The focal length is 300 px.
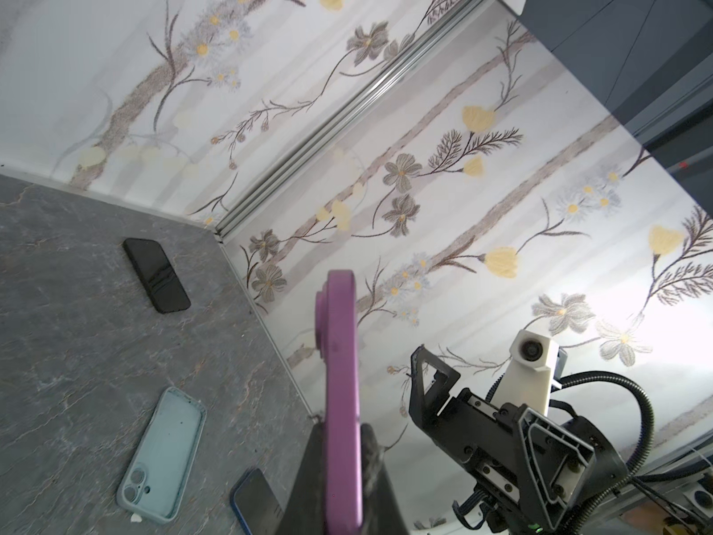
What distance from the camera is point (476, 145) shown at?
0.761 m

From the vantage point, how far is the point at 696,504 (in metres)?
0.592

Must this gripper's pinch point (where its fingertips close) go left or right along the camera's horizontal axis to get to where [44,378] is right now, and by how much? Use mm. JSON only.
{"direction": "left", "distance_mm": 344}

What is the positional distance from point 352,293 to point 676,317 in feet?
2.907

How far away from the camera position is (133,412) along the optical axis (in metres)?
0.380

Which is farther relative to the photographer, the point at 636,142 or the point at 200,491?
the point at 636,142

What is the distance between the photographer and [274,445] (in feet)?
1.837

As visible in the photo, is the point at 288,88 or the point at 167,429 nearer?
the point at 167,429

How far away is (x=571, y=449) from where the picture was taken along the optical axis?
22.5 cm

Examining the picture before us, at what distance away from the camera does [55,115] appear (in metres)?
0.435

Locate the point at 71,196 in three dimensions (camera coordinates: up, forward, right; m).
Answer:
(0.114, 0.488, -0.487)

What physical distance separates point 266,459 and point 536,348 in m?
0.470

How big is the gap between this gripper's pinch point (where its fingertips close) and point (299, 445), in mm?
614

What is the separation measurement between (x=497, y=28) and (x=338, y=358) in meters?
0.981

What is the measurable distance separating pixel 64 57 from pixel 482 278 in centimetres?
84.8

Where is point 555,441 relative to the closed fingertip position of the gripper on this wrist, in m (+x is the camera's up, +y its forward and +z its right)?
(-0.074, 0.142, 0.156)

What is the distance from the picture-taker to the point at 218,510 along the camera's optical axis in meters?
0.403

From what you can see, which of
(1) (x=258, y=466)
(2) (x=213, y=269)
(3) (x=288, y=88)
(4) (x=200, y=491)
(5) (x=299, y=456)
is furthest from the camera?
(2) (x=213, y=269)

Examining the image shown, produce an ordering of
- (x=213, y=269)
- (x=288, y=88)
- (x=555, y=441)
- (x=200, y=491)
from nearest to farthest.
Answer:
1. (x=555, y=441)
2. (x=200, y=491)
3. (x=288, y=88)
4. (x=213, y=269)

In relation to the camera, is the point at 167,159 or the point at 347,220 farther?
the point at 347,220

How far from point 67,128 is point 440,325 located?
816 mm

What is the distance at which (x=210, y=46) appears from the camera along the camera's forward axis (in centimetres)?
50.3

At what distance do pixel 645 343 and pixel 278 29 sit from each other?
0.958 metres

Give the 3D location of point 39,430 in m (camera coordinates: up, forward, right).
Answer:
(-0.156, 0.294, -0.324)

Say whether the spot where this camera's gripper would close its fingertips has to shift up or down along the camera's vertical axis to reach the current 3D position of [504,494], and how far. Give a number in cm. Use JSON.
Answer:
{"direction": "down", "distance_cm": 12.3}

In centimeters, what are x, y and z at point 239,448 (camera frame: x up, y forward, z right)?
(-28.0, 48.9, -19.5)

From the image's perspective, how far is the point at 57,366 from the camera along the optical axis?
336 millimetres
